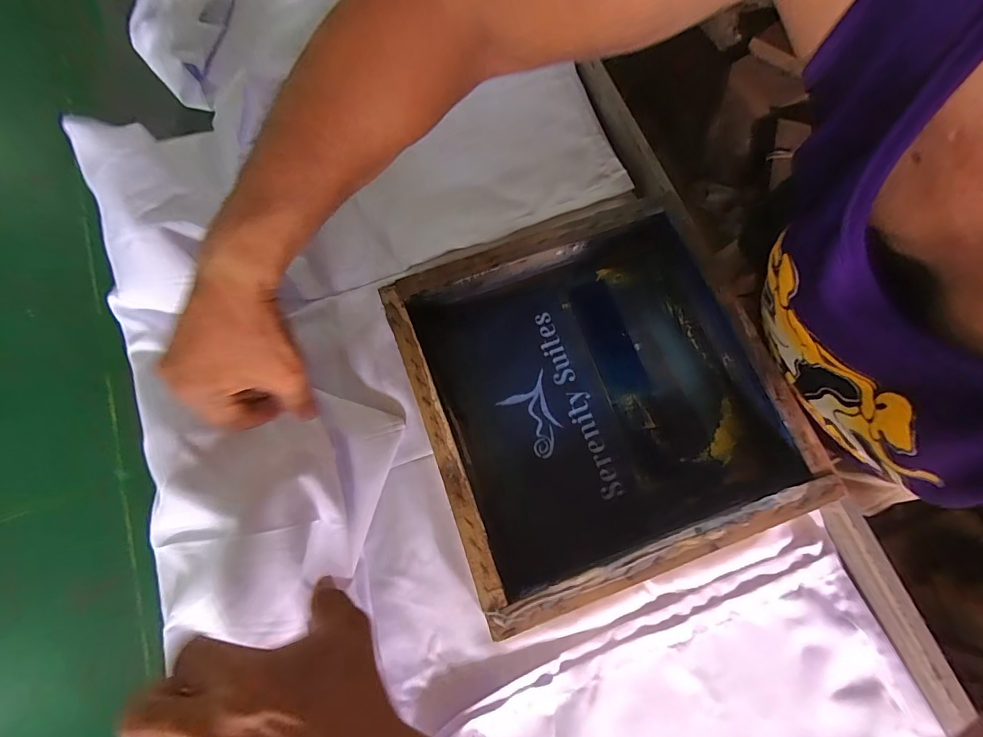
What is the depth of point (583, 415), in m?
0.40
